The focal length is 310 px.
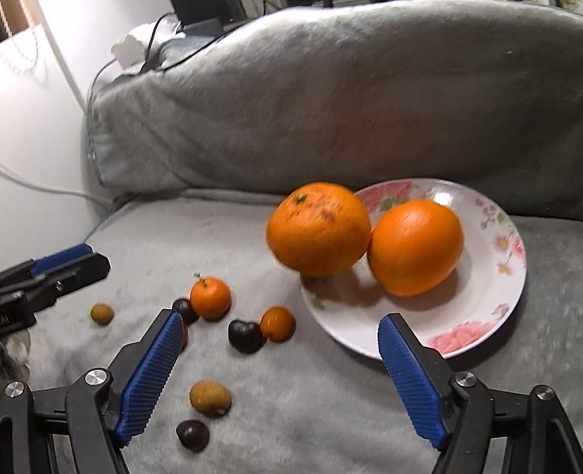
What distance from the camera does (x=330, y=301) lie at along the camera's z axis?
220 mm

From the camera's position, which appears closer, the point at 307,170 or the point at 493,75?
the point at 493,75

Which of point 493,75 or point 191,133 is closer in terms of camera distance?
point 493,75

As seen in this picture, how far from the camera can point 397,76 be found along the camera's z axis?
0.682 feet

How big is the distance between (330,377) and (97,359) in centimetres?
23.7

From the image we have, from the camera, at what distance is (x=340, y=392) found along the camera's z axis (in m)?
0.186

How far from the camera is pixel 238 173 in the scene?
14.44 inches

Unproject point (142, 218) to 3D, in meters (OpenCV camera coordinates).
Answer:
(-0.232, -0.029, 0.440)

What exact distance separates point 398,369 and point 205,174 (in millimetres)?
367

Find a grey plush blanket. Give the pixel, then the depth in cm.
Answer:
(325,443), 16.1 cm

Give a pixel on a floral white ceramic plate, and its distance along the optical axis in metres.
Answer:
[495, 298], 0.175 metres

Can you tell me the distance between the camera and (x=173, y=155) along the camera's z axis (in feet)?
1.311

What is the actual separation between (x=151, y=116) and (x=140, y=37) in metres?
0.113

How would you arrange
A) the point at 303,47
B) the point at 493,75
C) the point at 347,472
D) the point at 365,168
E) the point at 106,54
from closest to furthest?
the point at 347,472 < the point at 493,75 < the point at 303,47 < the point at 365,168 < the point at 106,54

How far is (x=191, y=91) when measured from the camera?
0.290 m

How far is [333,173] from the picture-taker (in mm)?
302

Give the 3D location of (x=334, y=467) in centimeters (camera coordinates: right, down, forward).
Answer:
(2.8, 13.9, 14.7)

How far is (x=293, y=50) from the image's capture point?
22.6 centimetres

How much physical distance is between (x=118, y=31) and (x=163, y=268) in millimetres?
482
